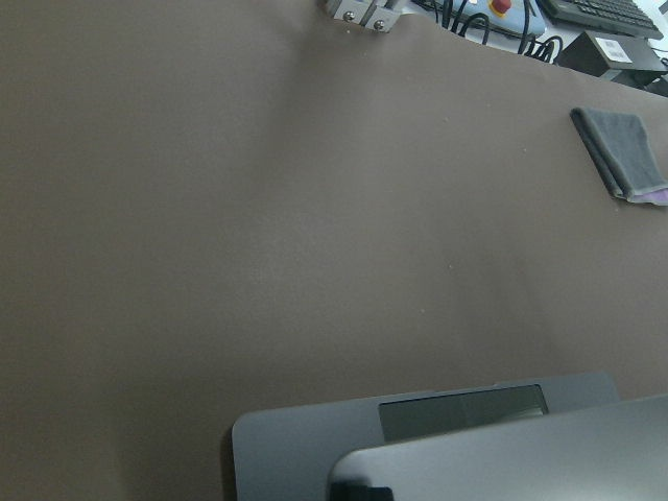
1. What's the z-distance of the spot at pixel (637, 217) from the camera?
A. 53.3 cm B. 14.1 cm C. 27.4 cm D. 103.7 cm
A. 53.3 cm
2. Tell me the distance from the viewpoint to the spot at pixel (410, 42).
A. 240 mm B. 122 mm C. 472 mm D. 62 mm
C. 472 mm
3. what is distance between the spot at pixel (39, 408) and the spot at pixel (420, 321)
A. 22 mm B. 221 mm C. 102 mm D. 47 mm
B. 221 mm
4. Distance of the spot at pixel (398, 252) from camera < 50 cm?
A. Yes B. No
A. Yes
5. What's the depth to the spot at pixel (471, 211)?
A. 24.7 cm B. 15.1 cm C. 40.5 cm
C. 40.5 cm
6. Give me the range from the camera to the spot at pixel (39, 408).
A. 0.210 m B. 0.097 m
A. 0.210 m
